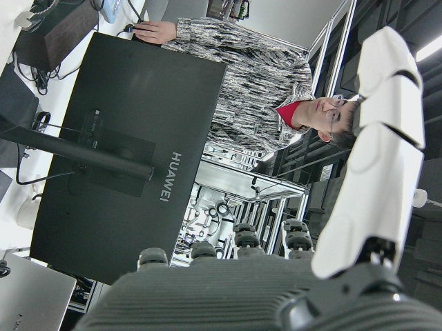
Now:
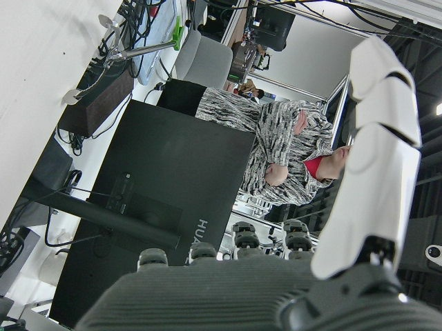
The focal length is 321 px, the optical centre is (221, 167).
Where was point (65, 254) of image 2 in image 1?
[41, 197]
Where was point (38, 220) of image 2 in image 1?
[8, 161]
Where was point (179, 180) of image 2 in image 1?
[151, 114]
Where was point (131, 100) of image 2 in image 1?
[95, 32]
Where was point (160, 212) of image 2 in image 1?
[133, 147]
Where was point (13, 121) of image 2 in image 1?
out of view
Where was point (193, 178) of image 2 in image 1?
[165, 112]
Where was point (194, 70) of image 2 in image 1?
[168, 16]
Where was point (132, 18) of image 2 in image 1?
out of view
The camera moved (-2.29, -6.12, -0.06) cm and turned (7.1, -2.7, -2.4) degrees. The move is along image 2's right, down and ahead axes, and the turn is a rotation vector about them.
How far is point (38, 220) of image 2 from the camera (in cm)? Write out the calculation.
Same point in image 1: (8, 161)
Lens distortion: small
With the camera's turn undone = (8, 161) rotated by (-7.1, 2.7, 2.4) degrees = (28, 192)
Shift in y = 192 - 220 = -28 px
Pixels from centre = 192 - 167 = 25 px
Depth = (focal length · move down - pixels from centre · move ahead) / shift = (321 · (-6.12) - 25 · (-0.06)) / (-28) = (-1964.52 - (-1.5)) / (-28) = -1963.02 / (-28) = 70.1 cm
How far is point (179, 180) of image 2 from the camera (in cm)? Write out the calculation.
Same point in image 1: (151, 114)
Lens distortion: small
With the camera's turn undone = (151, 114) rotated by (-7.1, 2.7, 2.4) degrees = (169, 152)
Shift in y = 152 - 180 = -28 px
Pixels from centre = 152 - 167 = -15 px
Depth = (focal length · move down - pixels from centre · move ahead) / shift = (321 · (-6.12) - (-15) · (-0.06)) / (-28) = (-1964.52 - 0.9) / (-28) = -1965.42 / (-28) = 70.2 cm
